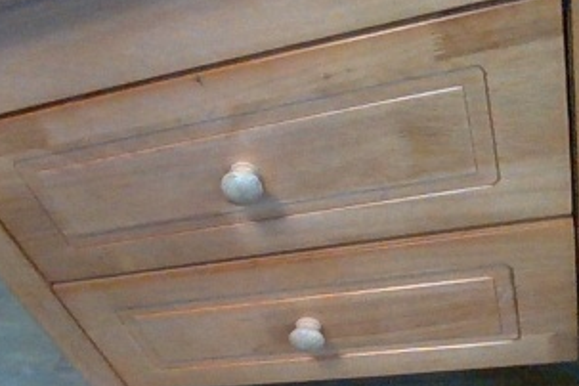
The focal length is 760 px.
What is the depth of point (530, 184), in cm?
43.3
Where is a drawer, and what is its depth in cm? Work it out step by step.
Location: (474, 299)
Edge pixels: (89, 333), (574, 289)
Size in the image = √((574 − 89)² + (333 − 289)²) = 487 px
Real size ≈ 35.9 cm
Depth = focal length × real size ÷ size in the image = 760 × 35.9 ÷ 487 = 56.0 cm
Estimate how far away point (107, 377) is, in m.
0.66
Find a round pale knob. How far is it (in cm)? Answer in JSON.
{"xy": [241, 184], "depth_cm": 44.8}
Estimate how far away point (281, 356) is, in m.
0.60
